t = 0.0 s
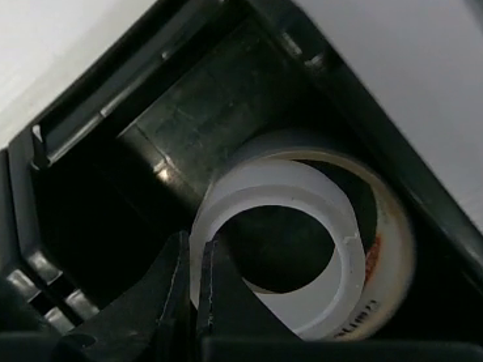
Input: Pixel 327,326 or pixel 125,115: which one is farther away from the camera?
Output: Pixel 125,115
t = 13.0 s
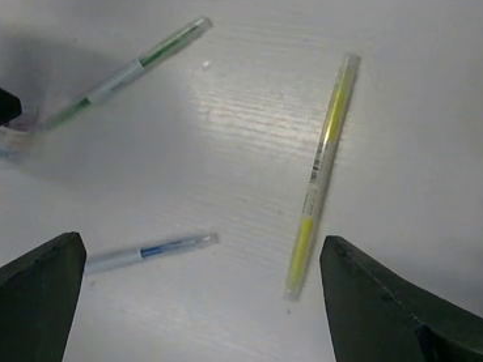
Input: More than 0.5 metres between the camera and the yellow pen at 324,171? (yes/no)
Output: No
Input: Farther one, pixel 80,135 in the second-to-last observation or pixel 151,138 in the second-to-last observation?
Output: Pixel 151,138 in the second-to-last observation
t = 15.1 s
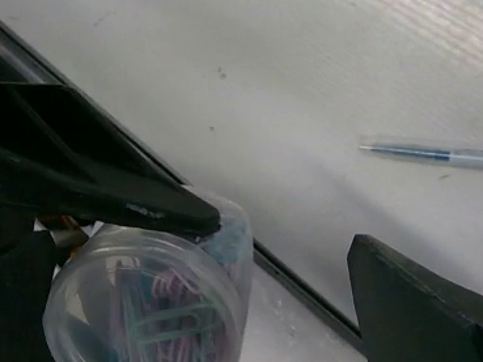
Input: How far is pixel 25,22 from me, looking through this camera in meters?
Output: Approximately 0.467 metres
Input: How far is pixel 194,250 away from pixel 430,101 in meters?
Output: Approximately 0.205 metres
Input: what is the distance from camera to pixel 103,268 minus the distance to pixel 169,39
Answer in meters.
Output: Approximately -0.240 metres
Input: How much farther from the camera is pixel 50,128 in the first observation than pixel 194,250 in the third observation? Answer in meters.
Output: 0.058 metres
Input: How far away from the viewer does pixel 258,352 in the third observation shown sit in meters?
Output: Approximately 0.368 metres
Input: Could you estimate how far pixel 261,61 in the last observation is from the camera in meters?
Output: Approximately 0.348 metres
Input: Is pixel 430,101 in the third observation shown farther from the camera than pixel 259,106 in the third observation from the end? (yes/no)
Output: Yes
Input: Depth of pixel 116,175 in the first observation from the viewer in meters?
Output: Approximately 0.237 metres
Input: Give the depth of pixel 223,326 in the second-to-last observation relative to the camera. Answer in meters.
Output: Approximately 0.336 metres
